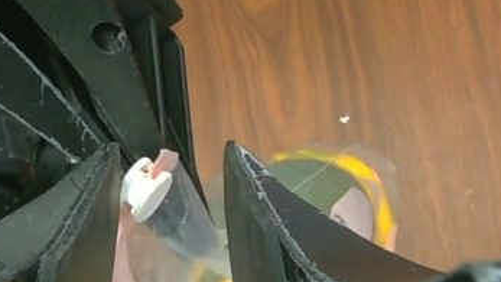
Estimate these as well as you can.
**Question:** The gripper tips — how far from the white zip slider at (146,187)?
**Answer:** 0.5 inches

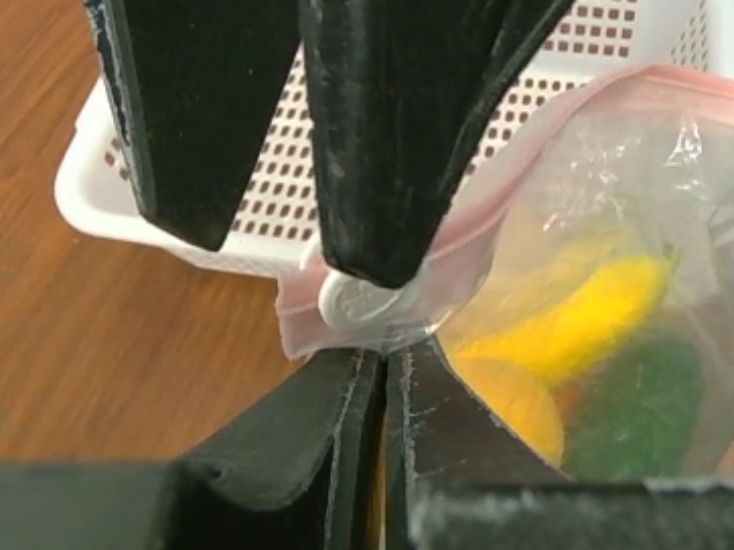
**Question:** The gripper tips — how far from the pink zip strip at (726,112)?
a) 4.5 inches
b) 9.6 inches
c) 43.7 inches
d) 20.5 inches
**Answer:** a

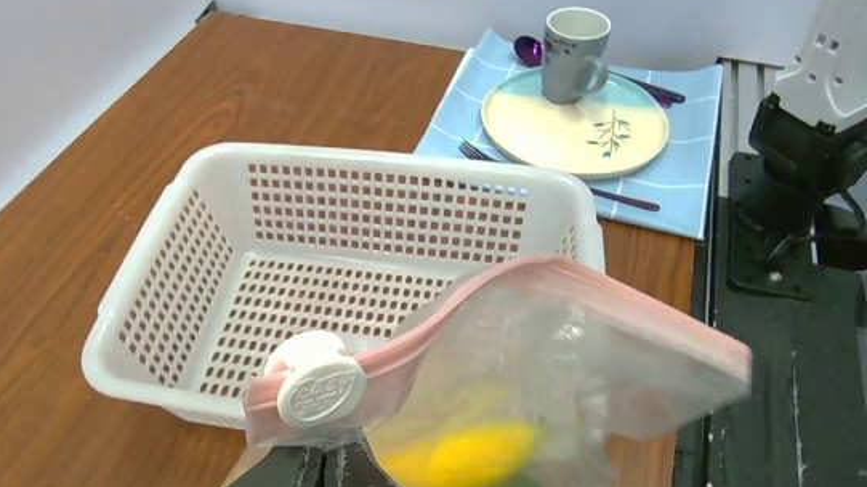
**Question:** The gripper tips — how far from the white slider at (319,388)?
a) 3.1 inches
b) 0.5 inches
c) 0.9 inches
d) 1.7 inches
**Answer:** d

